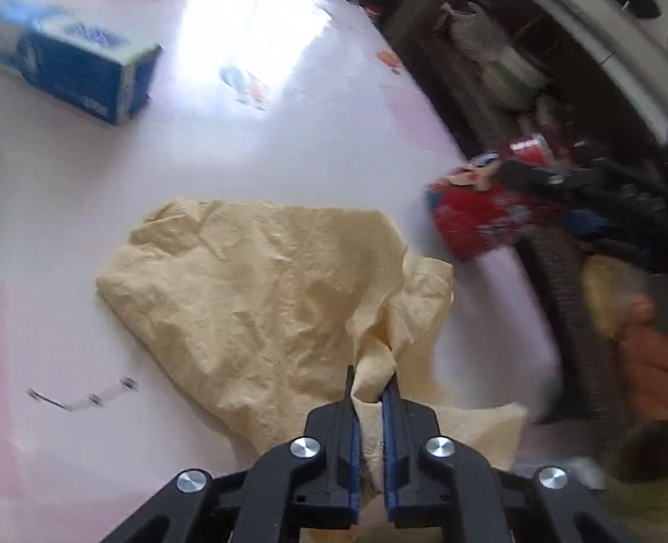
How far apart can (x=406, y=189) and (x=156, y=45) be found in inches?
8.54

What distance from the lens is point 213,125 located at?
0.744 ft

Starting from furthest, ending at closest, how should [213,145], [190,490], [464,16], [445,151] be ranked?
[464,16] > [445,151] > [213,145] > [190,490]

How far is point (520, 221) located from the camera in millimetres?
208

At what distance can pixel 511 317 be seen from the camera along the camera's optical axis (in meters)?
0.27

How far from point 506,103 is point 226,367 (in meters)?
0.95

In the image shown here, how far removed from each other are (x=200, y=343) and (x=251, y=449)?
2.17 inches

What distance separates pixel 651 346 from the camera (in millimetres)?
148

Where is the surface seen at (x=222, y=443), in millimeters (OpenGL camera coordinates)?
(-52, -76, -144)

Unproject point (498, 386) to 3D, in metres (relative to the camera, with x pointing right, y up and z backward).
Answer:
(0.118, -0.083, -0.233)

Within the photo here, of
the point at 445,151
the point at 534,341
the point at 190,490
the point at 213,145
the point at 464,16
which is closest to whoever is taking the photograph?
the point at 190,490

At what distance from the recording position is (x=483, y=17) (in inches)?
30.34

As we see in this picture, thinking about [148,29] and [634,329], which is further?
[148,29]

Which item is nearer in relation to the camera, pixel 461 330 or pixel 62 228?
pixel 62 228

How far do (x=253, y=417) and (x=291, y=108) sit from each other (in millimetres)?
232

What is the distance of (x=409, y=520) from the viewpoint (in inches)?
2.49

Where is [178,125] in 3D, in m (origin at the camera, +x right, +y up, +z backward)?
(-0.105, 0.098, -0.213)

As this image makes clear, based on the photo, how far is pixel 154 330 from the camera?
139mm

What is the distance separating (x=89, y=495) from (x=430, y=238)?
27.2cm

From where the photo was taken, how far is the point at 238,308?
15.0cm

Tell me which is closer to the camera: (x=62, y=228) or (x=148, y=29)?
(x=62, y=228)

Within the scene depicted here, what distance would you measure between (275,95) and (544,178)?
0.21 metres

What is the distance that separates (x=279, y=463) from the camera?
0.07 meters
